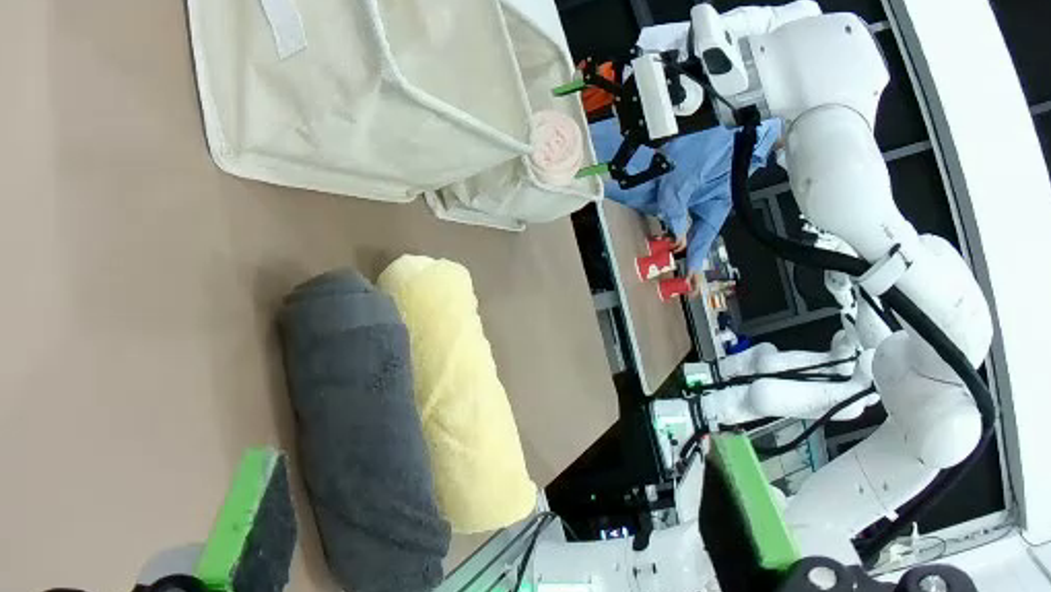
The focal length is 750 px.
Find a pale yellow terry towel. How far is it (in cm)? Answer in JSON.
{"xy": [485, 489], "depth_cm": 54.9}
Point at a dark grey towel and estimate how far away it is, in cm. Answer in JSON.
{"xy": [361, 456], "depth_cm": 42.5}
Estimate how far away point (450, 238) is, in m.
0.769
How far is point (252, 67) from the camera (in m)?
0.445
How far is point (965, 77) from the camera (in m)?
3.370
